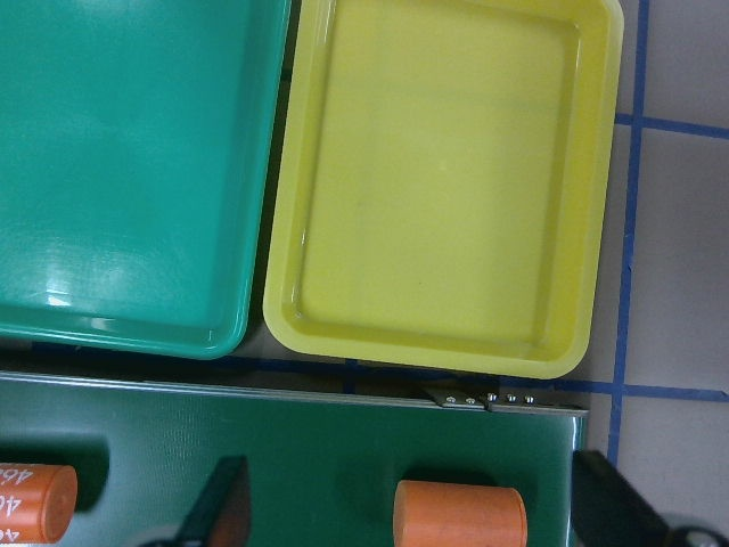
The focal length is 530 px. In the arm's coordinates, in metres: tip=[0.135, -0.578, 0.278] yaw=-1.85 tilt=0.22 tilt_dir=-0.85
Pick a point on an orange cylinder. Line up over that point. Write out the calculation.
Orange cylinder: at (436, 513)
Spot straight below the gripper: (343, 369)
Offset right in the picture ≈ 0.055 m
Offset up in the picture ≈ -0.089 m
Picture right, in the arm's axes = (cos(yaw), sin(yaw)) = (cos(-1.85), sin(-1.85)) = (-0.276, -0.961)
Picture up, in the arm's axes = (-sin(yaw), cos(yaw)) = (0.961, -0.276)
Move = offset right * picture right + offset up * picture up = 0.055 * (-0.276, -0.961) + (-0.089) * (0.961, -0.276) = (-0.101, -0.028) m
Target = tip + move = (0.135, -0.578) + (-0.101, -0.028) = (0.034, -0.606) m
Length of the move = sqrt((-0.101)^2 + (-0.028)^2) = 0.105 m
Lined up before the move (within 0.02 m)? 0.105 >= 0.02, so no
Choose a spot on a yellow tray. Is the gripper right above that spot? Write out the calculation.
Yellow tray: at (441, 198)
Spot straight below the gripper: (343, 369)
Offset right in the picture ≈ 0.085 m
Offset up in the picture ≈ 0.140 m
Picture right, in the arm's axes = (cos(yaw), sin(yaw)) = (cos(-1.85), sin(-1.85)) = (-0.276, -0.961)
Picture up, in the arm's axes = (-sin(yaw), cos(yaw)) = (0.961, -0.276)
Move = offset right * picture right + offset up * picture up = 0.085 * (-0.276, -0.961) + 0.140 * (0.961, -0.276) = (0.111, -0.120) m
Target = tip + move = (0.135, -0.578) + (0.111, -0.120) = (0.246, -0.698) m
Length of the move = sqrt(0.111^2 + (-0.120)^2) = 0.163 m
Lined up (within 0.02 m)? 0.163 >= 0.02, so no
